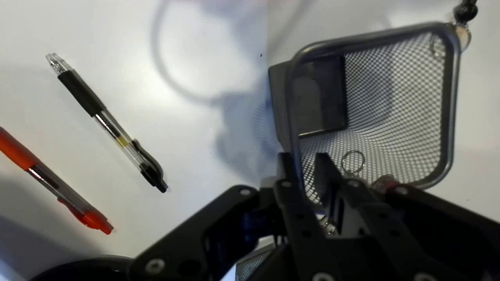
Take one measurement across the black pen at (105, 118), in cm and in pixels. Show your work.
Real size ≈ 14.4 cm
Endpoints: (49, 54), (167, 188)
Size in the image = sqrt((167 - 49)^2 + (188 - 54)^2) = 179 px
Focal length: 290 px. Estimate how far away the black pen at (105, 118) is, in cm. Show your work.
Depth = focal length * real size / size in the image = 290 * 14.4 / 179 = 23.3 cm
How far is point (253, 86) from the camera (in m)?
0.253
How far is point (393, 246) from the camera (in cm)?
8.2
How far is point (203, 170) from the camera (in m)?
0.273
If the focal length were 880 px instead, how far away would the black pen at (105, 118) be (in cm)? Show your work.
Depth = focal length * real size / size in the image = 880 * 14.4 / 179 = 70.8 cm
